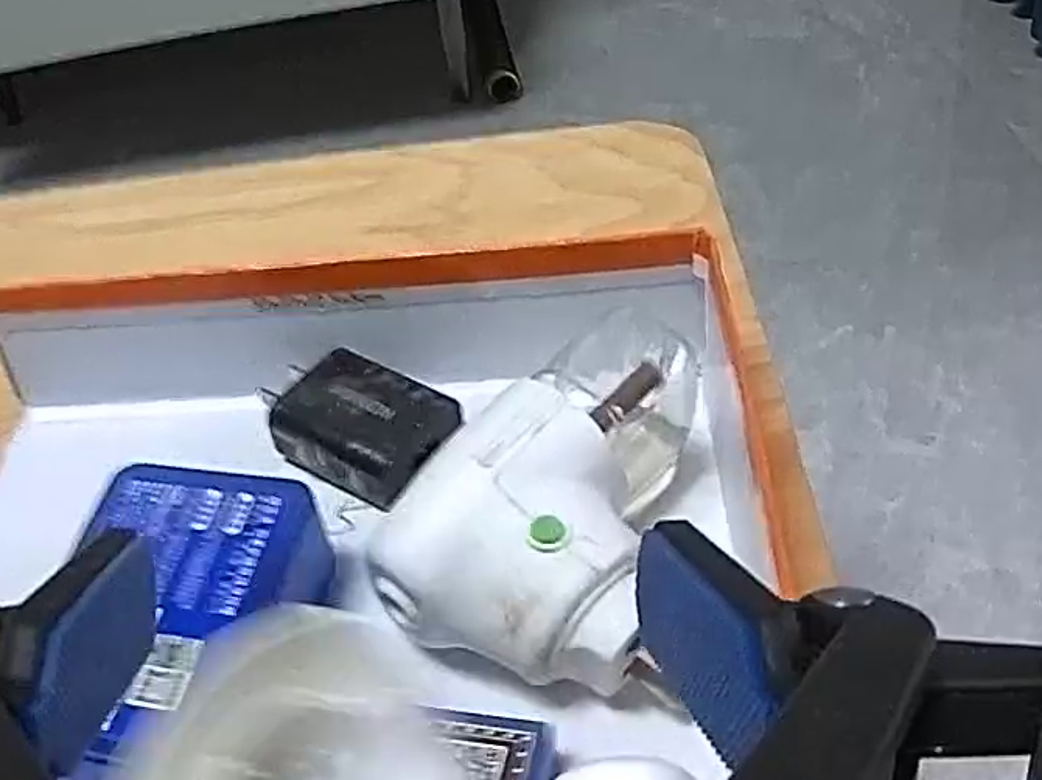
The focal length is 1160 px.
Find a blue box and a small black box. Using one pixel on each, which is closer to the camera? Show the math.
Blue box: pixel (238, 544), depth ≈ 27.3 cm
Small black box: pixel (360, 426), depth ≈ 31.8 cm
Compare the depths: 27.3 < 31.8
Closer to the camera: blue box
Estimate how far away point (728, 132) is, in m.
1.200
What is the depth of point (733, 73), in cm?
130.4
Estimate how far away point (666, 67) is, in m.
1.340
